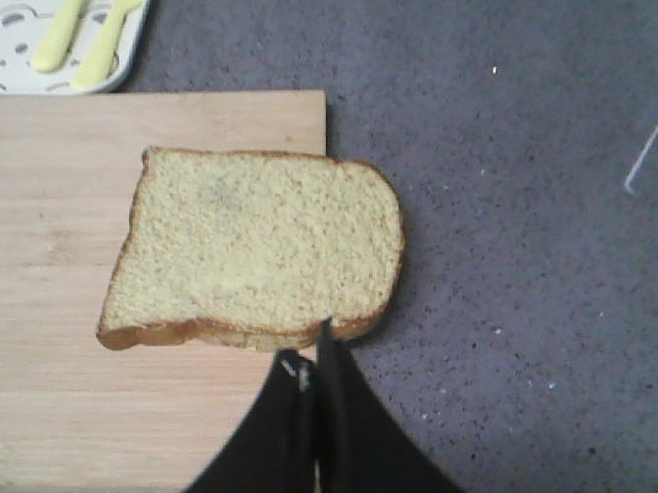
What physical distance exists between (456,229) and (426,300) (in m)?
0.049

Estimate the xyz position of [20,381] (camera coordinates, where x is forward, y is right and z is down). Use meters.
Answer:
(0.282, -0.145, 0.063)

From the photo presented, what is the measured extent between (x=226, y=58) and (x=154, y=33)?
0.206 feet

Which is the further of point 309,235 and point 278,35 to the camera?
point 278,35

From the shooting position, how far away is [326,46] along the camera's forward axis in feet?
1.411

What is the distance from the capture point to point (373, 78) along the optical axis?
0.411 m

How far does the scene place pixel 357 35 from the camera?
43.6cm

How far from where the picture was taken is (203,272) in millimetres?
295

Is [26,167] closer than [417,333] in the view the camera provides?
No

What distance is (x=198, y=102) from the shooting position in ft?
1.239

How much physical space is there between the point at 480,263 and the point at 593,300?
0.058 meters

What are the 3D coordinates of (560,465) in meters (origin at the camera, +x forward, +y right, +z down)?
(0.277, 0.102, 0.096)

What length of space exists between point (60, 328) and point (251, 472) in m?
0.256

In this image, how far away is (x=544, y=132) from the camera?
1.253 feet

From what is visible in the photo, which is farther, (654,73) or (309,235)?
(654,73)

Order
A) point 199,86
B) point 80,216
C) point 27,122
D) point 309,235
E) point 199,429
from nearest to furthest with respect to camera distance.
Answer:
point 199,429 < point 309,235 < point 80,216 < point 27,122 < point 199,86

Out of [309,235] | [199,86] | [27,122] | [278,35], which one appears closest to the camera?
[309,235]

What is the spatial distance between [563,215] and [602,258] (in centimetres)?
3.1

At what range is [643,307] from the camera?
318mm

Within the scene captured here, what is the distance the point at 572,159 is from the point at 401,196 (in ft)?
0.348

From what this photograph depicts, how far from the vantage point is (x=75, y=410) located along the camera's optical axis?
275 mm

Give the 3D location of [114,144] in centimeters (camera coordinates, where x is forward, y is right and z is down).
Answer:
(36.1, -13.0, -6.2)

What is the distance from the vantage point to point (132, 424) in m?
0.272
